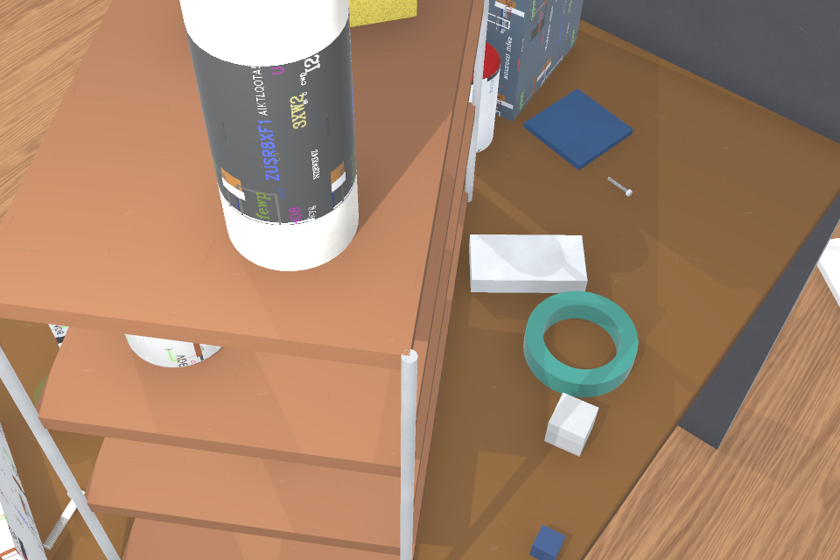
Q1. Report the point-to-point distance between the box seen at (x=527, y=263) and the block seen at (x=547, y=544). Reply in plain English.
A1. approx 303 mm

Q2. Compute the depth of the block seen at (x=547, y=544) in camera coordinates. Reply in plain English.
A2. Estimated at 890 mm.

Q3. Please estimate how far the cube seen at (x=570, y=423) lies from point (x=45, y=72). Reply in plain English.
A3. It comes to 1775 mm.

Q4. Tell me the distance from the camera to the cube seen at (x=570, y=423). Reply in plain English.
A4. 945 mm.

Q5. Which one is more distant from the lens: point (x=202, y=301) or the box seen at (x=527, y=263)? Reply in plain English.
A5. The box seen at (x=527, y=263), it's more distant.

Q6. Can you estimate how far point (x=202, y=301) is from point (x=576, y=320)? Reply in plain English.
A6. Roughly 564 mm in a straight line.

